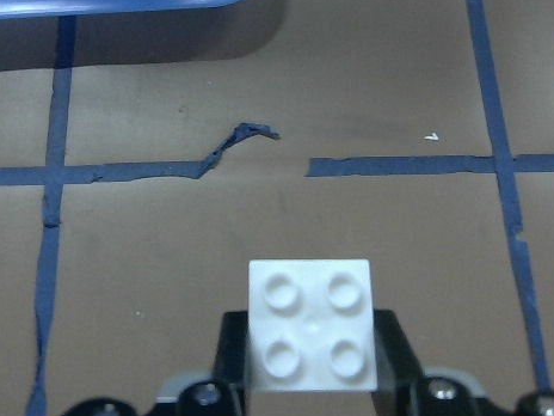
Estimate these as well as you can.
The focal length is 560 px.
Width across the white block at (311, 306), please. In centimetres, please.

3cm

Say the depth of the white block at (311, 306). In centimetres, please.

14cm

